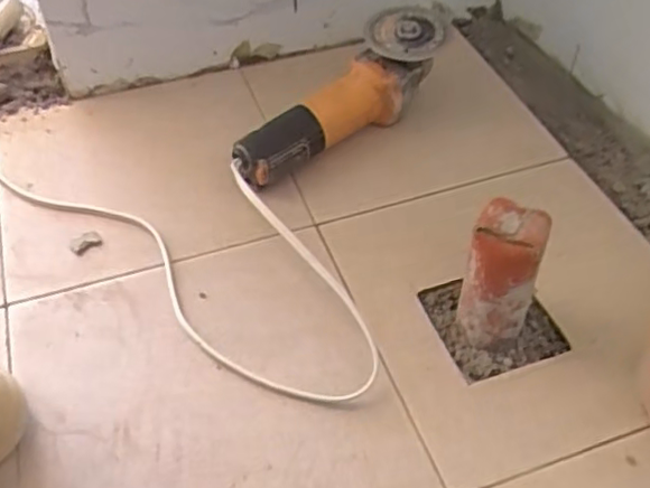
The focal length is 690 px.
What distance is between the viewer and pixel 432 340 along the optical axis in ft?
1.982

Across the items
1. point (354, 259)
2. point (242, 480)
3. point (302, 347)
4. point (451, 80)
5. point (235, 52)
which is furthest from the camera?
point (235, 52)

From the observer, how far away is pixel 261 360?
580 mm

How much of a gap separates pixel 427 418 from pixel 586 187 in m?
0.322

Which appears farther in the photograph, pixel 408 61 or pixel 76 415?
pixel 408 61

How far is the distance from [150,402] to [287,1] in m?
0.495

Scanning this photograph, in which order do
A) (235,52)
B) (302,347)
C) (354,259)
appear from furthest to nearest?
(235,52), (354,259), (302,347)

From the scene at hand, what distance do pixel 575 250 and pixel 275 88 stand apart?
43.2cm

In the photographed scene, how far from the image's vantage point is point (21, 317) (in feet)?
2.025

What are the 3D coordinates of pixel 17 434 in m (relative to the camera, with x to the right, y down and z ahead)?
(-0.232, 0.144, 0.518)

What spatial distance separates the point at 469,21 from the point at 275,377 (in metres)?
0.580

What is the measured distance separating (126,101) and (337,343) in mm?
429

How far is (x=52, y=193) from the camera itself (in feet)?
2.309

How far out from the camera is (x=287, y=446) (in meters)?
0.535

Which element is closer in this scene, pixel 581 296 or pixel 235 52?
pixel 581 296

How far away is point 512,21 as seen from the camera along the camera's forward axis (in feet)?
2.919

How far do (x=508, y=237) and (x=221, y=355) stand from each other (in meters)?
0.257

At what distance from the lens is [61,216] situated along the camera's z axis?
69.3 cm

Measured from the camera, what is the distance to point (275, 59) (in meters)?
0.861

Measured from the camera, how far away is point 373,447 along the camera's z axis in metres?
0.535

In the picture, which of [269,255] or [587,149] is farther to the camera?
[587,149]

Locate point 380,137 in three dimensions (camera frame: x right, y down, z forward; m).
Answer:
(0.061, -0.119, 0.761)

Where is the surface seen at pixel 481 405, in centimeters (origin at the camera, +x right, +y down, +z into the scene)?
(12.8, 13.3, 56.3)
